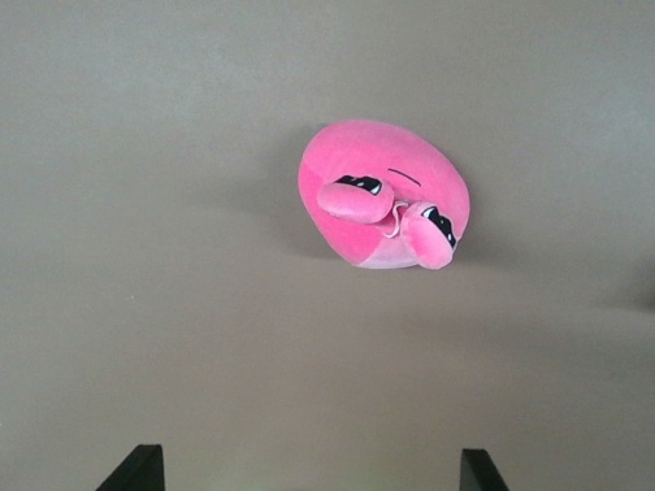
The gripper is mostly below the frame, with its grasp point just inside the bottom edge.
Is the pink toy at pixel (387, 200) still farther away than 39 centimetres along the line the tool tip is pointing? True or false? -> False
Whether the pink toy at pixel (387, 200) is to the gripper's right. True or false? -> True
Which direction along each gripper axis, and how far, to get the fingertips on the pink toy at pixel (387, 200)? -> Right 4.6 centimetres, up 11.3 centimetres, forward 26.0 centimetres
